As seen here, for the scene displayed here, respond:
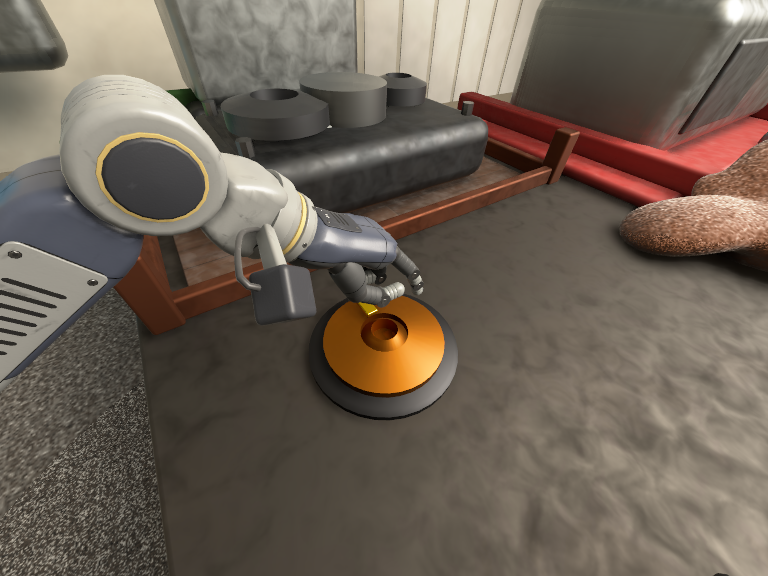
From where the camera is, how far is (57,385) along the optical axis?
1325 millimetres

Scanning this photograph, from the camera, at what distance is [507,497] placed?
0.428 meters

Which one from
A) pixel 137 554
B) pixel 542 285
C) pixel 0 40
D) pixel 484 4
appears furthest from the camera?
pixel 484 4

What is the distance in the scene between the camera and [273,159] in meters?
0.709

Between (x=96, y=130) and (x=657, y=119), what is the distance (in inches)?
59.34

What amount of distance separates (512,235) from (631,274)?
309 mm

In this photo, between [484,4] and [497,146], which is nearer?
[497,146]

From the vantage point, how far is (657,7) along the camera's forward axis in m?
0.954

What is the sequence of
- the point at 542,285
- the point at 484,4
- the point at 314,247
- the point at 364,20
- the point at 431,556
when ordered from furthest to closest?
the point at 484,4
the point at 364,20
the point at 542,285
the point at 431,556
the point at 314,247

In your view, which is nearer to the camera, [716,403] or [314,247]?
[314,247]

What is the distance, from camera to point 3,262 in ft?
0.443

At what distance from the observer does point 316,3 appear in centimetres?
98.5

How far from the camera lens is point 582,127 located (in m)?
1.231

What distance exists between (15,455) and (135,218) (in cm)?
172.2

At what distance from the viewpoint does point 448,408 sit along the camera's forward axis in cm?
51.7

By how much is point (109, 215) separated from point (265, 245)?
71mm

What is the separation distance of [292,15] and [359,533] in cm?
135.3

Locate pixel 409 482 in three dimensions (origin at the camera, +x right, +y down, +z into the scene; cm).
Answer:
(3.7, 28.2, 43.7)

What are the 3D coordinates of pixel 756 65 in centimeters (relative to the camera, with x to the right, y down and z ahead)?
(139.2, -83.1, 112.8)

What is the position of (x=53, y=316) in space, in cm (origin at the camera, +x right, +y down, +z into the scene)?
(-17.5, 1.5, 15.9)

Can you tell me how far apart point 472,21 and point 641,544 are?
327.7cm

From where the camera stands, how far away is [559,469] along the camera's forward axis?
1.496 feet

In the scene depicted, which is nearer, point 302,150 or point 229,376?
point 229,376
